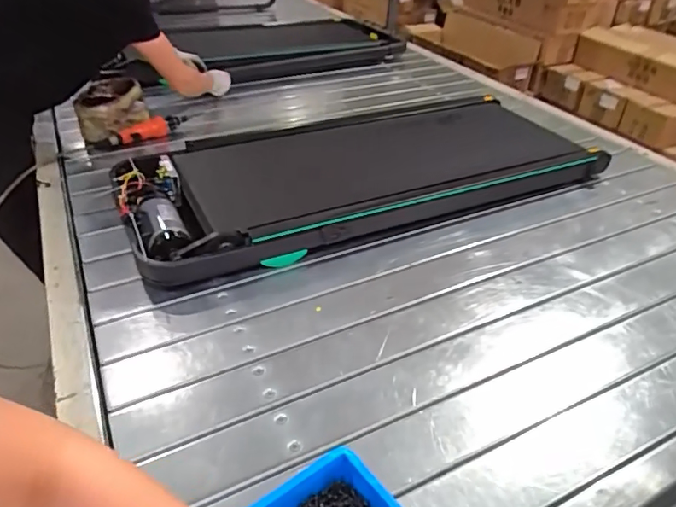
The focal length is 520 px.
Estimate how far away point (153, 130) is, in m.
1.429
